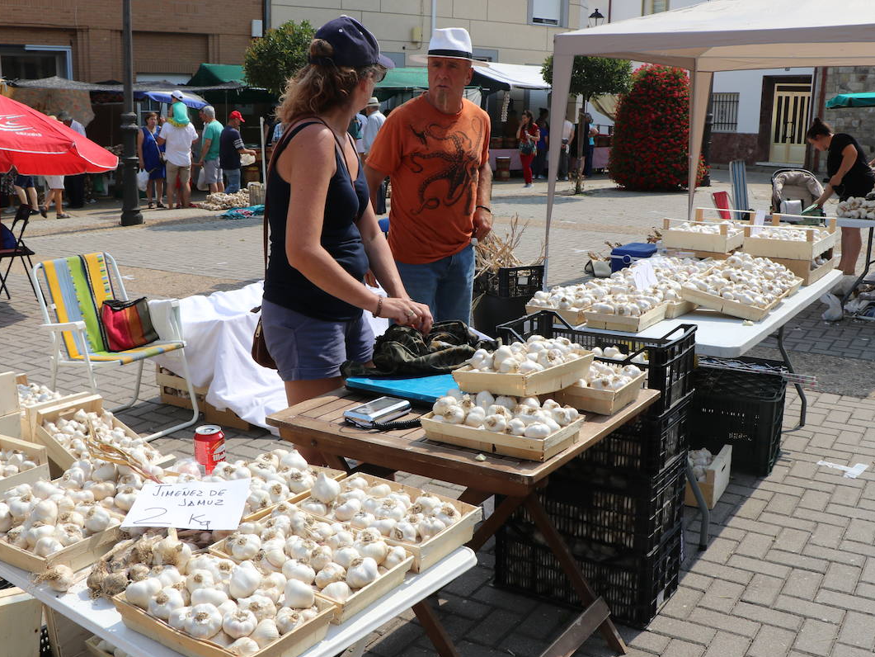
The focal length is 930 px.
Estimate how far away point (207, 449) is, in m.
3.049
